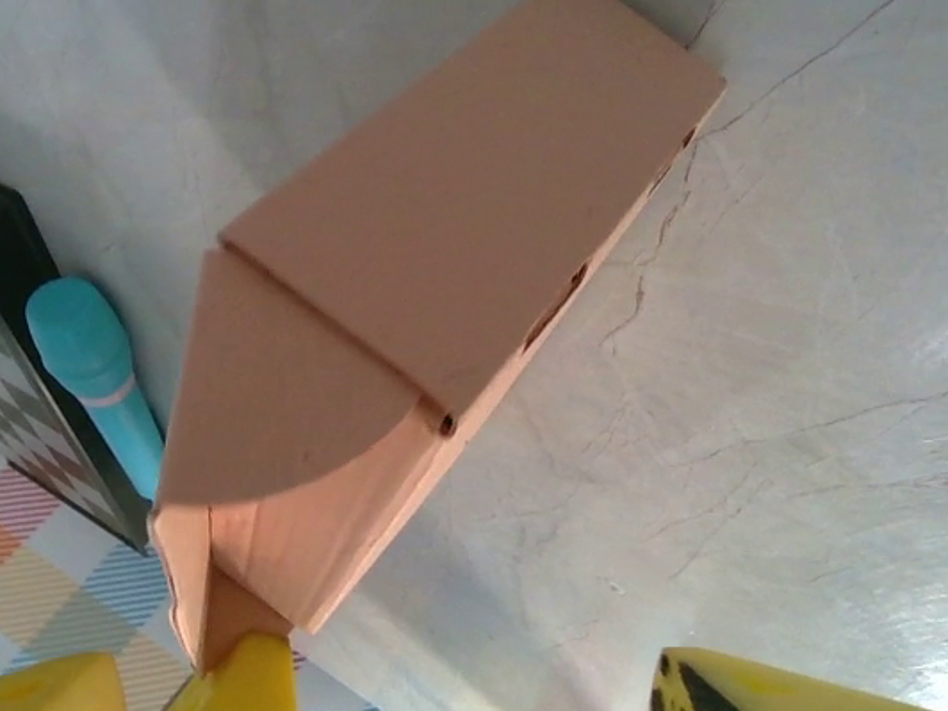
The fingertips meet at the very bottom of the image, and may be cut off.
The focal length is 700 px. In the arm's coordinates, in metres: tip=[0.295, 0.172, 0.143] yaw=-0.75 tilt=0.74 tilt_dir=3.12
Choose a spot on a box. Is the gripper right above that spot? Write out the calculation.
Box: pixel (435, 259)
Where the gripper would land: (704, 188)
Offset right in the picture ≈ -0.022 m
Offset up in the picture ≈ 0.030 m, after correcting for the viewing angle (in raw pixels, the point is below the landing spot)
Picture right, in the arm's axes = (cos(yaw), sin(yaw)) = (cos(-0.75), sin(-0.75)) = (0.732, -0.682)
Picture up, in the arm's axes = (-sin(yaw), cos(yaw)) = (0.682, 0.732)
Move = offset right × picture right + offset up × picture up = -0.022 × (0.732, -0.682) + 0.030 × (0.682, 0.732) = (0.004, 0.037) m
New position = tip + move = (0.295, 0.172) + (0.004, 0.037) = (0.299, 0.209) m
Distance to move = √(0.004² + 0.037²) = 0.037 m
Lined up (within 0.02 m)? 0.037 ≥ 0.02, so no
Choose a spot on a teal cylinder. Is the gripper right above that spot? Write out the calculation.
Teal cylinder: pixel (97, 373)
Where the gripper would land: (704, 188)
Offset right in the picture ≈ -0.246 m
Offset up in the picture ≈ -0.182 m
Picture right, in the arm's axes = (cos(yaw), sin(yaw)) = (cos(-0.75), sin(-0.75)) = (0.732, -0.682)
Picture up, in the arm's axes = (-sin(yaw), cos(yaw)) = (0.682, 0.732)
Move = offset right × picture right + offset up × picture up = -0.246 × (0.732, -0.682) + (-0.182) × (0.682, 0.732) = (-0.304, 0.035) m
New position = tip + move = (0.295, 0.172) + (-0.304, 0.035) = (-0.009, 0.207) m
Distance to move = √((-0.304)² + 0.035²) = 0.306 m
Lined up (within 0.02 m)? 0.306 ≥ 0.02, so no
